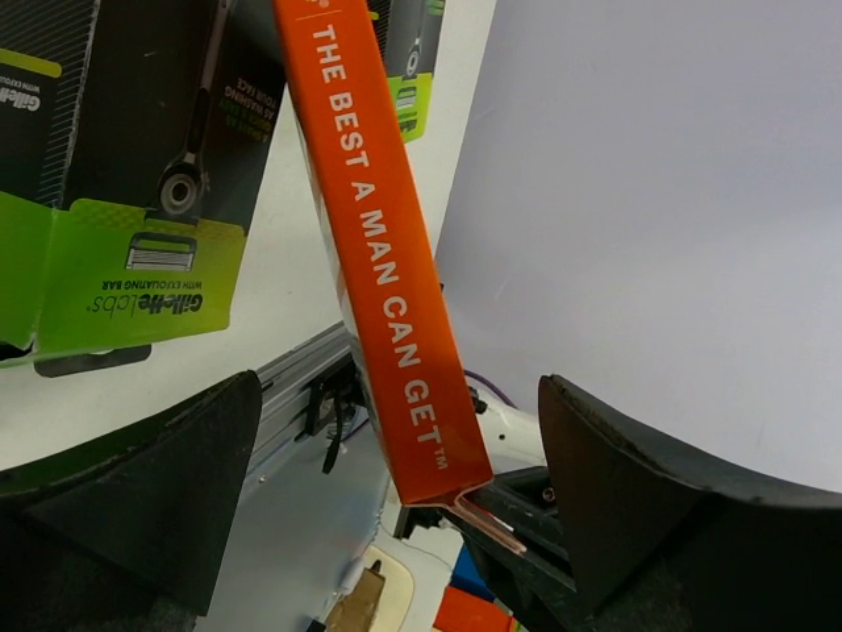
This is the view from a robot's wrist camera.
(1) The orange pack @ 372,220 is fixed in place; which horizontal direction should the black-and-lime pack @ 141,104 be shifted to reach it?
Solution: right
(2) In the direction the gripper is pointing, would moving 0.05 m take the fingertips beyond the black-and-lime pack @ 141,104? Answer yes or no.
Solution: No
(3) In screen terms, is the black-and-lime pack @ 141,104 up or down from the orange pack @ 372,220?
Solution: up
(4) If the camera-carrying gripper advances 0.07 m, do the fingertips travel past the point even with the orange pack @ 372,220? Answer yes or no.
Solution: Yes
